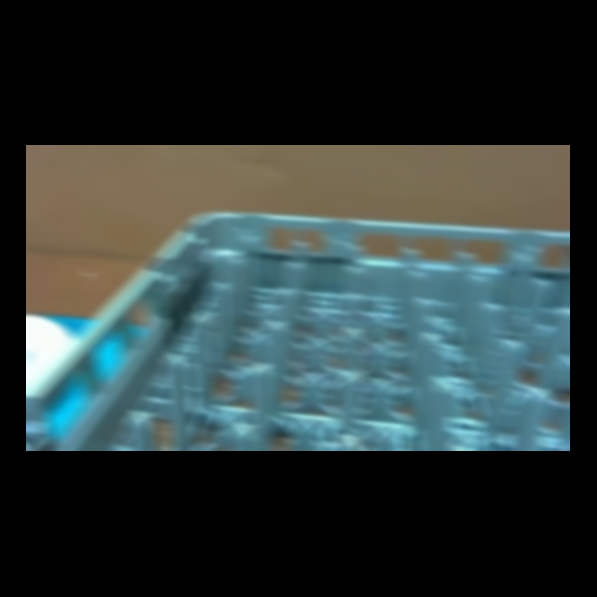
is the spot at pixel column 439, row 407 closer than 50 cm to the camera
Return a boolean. true
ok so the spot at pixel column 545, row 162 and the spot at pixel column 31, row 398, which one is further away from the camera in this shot the spot at pixel column 545, row 162
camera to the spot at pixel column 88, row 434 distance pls 28.7 cm
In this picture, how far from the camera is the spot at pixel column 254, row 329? 47.7 cm
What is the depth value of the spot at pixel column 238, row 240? 51.6 cm
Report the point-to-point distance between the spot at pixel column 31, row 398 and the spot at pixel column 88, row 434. 5.7 cm
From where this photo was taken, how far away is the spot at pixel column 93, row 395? 29.8 cm
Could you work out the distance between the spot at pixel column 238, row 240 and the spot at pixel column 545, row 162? 34.5 cm
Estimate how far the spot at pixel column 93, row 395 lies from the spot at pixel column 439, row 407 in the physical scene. 20.8 cm
